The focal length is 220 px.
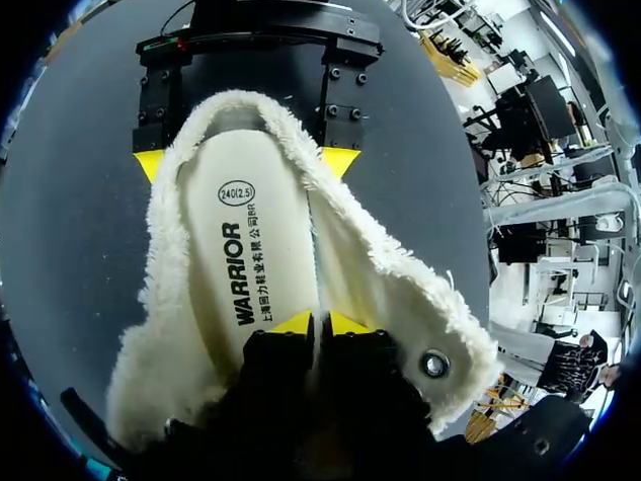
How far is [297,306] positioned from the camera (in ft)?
0.330

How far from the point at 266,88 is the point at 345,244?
125 mm

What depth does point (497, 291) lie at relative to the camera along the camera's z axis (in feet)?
4.835

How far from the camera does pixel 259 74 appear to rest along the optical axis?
0.394ft

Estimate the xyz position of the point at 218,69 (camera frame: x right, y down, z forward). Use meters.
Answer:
(-0.079, -0.129, 0.110)

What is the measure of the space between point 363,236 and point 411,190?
10.4 cm

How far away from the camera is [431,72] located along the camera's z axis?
0.188 metres

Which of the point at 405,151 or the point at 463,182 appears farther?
the point at 463,182

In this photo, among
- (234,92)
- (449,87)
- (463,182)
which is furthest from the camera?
(449,87)

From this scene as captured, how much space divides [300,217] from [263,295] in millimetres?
40

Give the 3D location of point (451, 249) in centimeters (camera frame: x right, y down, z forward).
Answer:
(12.0, 0.9, 17.1)

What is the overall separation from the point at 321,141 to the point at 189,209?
2.70 inches

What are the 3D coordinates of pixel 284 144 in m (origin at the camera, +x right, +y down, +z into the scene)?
(-0.016, -0.043, 0.087)

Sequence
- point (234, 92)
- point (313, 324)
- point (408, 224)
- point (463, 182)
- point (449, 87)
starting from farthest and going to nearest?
point (449, 87), point (463, 182), point (408, 224), point (313, 324), point (234, 92)

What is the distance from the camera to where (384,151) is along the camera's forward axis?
0.492 feet

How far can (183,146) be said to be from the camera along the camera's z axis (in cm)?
6.8

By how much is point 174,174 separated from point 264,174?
0.134 ft

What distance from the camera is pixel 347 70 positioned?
8.2cm

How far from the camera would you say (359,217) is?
0.264ft

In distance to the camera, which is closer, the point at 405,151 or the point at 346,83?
the point at 346,83

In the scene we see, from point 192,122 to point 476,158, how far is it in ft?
3.942

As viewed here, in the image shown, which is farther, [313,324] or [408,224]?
[408,224]

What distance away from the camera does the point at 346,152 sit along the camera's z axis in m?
0.100
